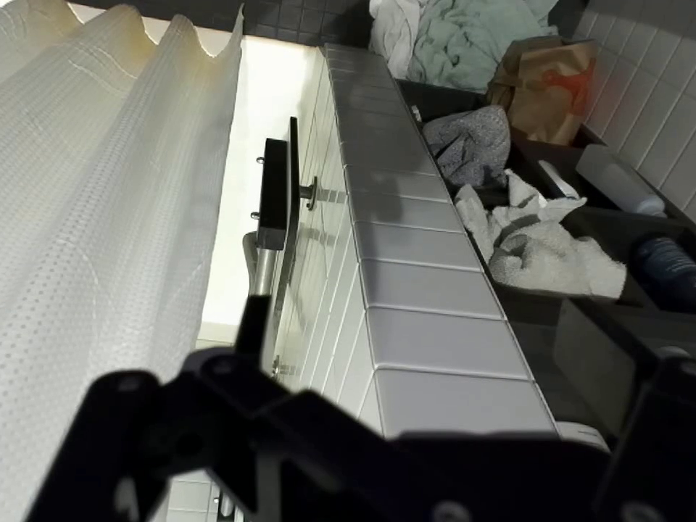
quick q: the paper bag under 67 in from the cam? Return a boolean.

true

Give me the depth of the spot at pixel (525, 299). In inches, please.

24.1 in

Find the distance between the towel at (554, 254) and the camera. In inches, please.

26.4 in

